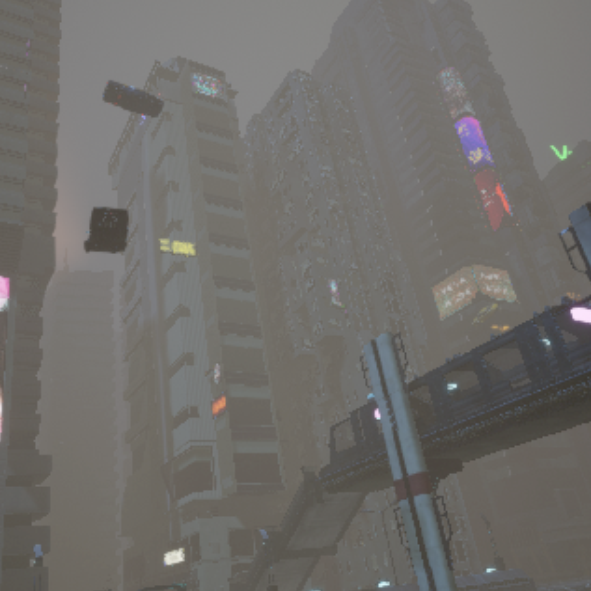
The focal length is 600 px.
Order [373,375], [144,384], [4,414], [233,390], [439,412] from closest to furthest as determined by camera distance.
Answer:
[439,412] → [373,375] → [4,414] → [233,390] → [144,384]

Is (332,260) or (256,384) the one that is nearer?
(256,384)

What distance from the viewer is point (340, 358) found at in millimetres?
75341

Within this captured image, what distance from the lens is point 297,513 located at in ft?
141

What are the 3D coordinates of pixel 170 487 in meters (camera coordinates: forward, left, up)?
(64.99, 14.20, -21.46)

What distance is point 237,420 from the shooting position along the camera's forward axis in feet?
204

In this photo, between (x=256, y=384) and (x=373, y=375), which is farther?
(x=256, y=384)

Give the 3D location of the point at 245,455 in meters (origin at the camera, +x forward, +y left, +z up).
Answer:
(60.63, 5.46, -16.53)

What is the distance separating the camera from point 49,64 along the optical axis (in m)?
67.1

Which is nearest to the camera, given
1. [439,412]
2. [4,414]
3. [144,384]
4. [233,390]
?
[439,412]

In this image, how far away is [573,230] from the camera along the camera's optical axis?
1045 inches

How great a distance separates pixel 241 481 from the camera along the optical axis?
5905 cm

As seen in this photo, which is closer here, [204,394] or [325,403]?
[204,394]

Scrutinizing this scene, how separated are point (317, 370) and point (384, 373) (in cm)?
4472

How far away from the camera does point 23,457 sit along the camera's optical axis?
46.2 meters

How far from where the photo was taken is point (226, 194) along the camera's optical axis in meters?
76.8

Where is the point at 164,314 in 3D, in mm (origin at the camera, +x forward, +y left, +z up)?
(71565, 16245, -2362)

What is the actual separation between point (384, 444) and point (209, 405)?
32185 mm

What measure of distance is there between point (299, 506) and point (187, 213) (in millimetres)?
43598

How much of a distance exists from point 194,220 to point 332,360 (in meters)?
25.0

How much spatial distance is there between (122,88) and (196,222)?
3182cm

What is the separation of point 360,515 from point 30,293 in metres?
44.8

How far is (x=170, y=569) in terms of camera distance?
61.1 meters
